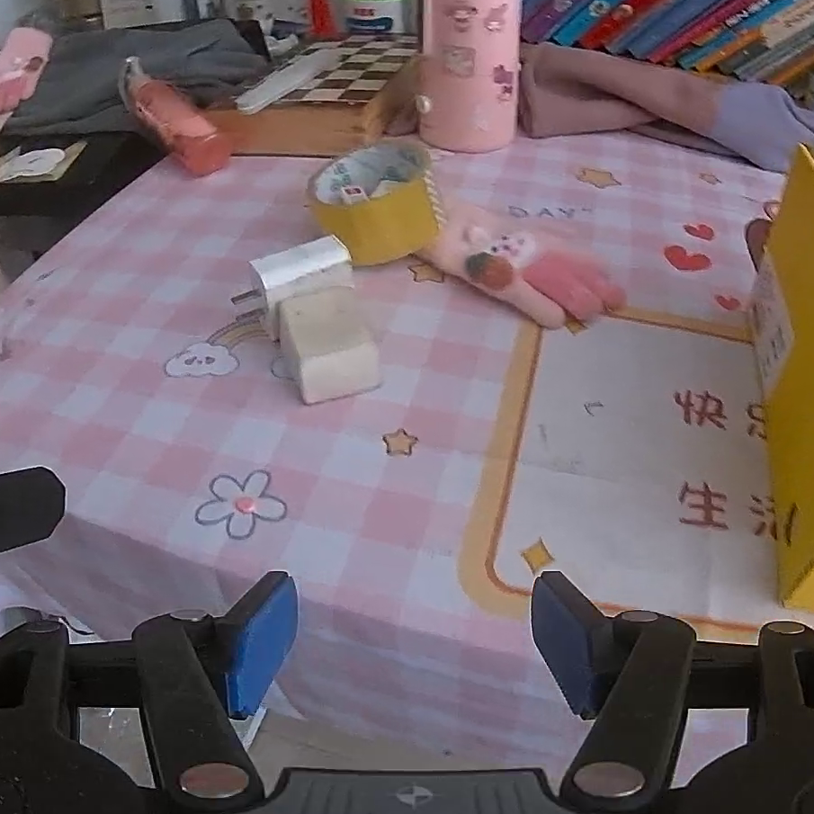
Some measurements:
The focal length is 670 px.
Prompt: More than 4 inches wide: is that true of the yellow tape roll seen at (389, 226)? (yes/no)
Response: No

